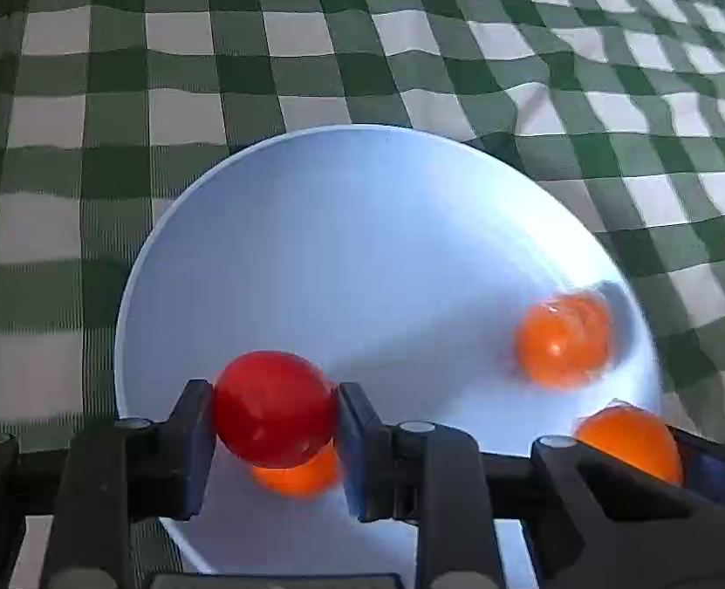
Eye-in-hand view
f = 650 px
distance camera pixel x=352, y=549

19.0 centimetres.

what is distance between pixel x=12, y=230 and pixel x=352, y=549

16.1 centimetres.

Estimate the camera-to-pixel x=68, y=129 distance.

23.7 centimetres.

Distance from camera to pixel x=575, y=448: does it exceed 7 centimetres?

Yes.

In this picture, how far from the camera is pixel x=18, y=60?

24.7 centimetres.

